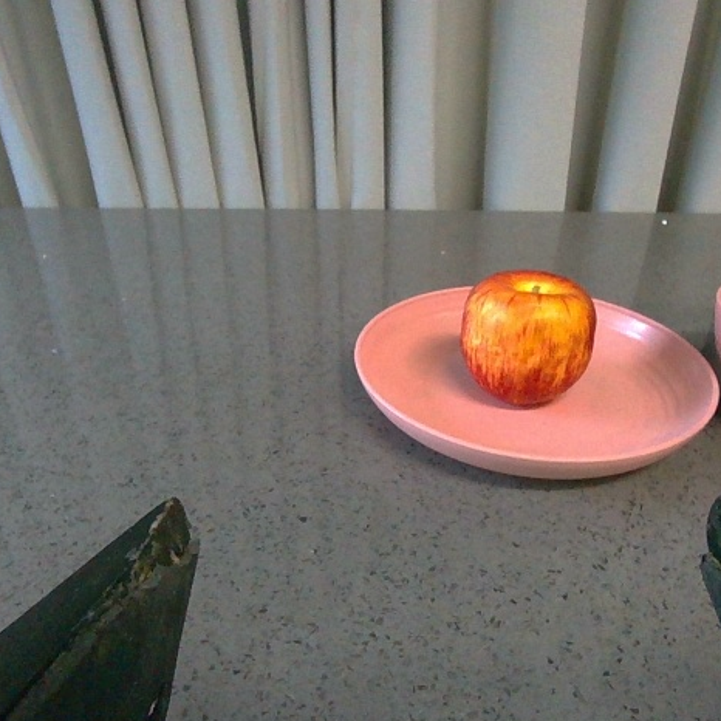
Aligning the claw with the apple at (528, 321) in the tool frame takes 6.3 centimeters right and 5.8 centimeters down.
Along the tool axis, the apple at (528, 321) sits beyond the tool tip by 19.8 centimeters.
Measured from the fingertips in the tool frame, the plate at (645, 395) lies 13.9 centimeters right, 11.2 centimeters down and 21.6 centimeters forward.
